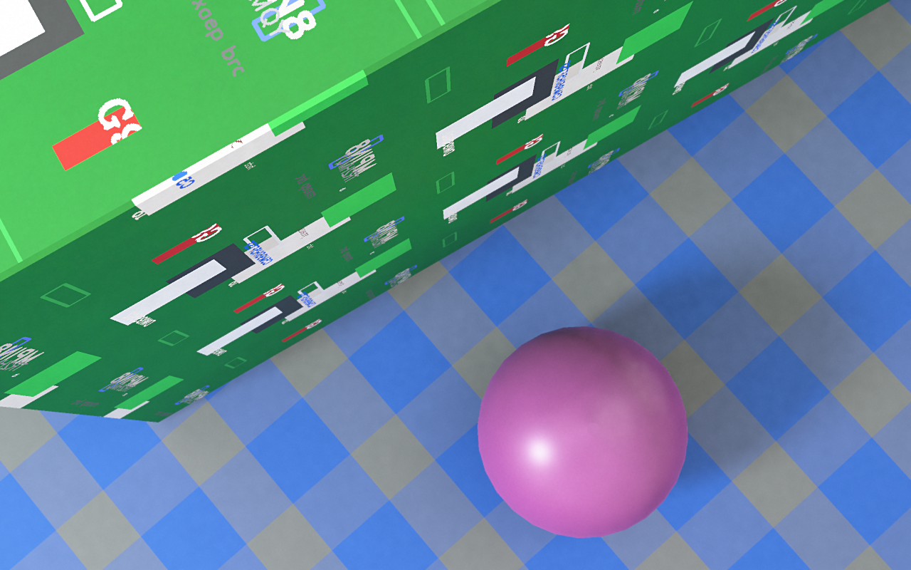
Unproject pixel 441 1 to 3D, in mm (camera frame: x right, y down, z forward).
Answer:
(-2, -41, 168)

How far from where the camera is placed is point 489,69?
0.197 m

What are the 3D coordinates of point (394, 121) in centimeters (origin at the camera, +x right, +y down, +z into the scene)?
(-1.0, -2.8, 19.5)

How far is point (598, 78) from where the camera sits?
24.5 cm

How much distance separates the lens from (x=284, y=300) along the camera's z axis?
280 millimetres

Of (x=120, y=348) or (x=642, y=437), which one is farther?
(x=642, y=437)

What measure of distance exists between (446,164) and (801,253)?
0.497 ft

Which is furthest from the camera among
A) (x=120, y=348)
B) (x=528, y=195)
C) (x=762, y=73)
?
(x=762, y=73)

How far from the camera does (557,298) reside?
348 mm

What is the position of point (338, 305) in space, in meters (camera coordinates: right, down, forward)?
(-0.033, 0.006, 0.326)

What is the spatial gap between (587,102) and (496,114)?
4.1 centimetres

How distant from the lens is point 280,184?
0.631 ft

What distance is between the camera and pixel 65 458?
342 millimetres

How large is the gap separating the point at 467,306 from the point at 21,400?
0.488ft

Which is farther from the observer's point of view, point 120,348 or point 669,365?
point 669,365

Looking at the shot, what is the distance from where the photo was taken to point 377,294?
0.345 metres

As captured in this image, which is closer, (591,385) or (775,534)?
(591,385)

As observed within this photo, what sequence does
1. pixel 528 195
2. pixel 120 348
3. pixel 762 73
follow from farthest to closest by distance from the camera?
pixel 762 73, pixel 528 195, pixel 120 348

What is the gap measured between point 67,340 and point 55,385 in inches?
1.14

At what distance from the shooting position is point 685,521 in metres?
0.338

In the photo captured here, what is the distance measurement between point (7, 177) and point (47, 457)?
7.81 inches

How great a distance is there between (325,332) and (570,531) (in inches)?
3.82

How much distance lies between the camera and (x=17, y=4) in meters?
0.168
